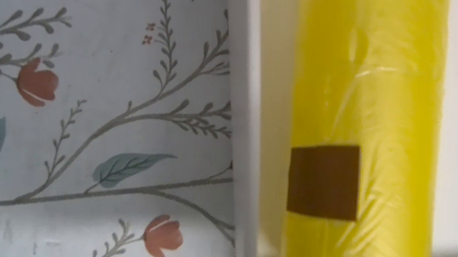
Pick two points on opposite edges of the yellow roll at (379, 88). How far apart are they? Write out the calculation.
Actual span ≈ 4.2 cm
Endpoints: (295, 82), (441, 93)
Span in the image = √((441 − 295)² + (93 − 82)²) = 146 px
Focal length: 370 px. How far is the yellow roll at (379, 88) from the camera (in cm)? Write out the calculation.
Distance = focal length × actual span ÷ span in the image = 370 × 4.2 ÷ 146 = 10.6 cm
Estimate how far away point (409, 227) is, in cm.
10.0
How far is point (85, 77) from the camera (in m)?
0.143
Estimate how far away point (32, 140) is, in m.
0.141
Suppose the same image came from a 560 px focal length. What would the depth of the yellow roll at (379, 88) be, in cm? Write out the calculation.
Distance = focal length × actual span ÷ span in the image = 560 × 4.2 ÷ 146 = 16.1 cm
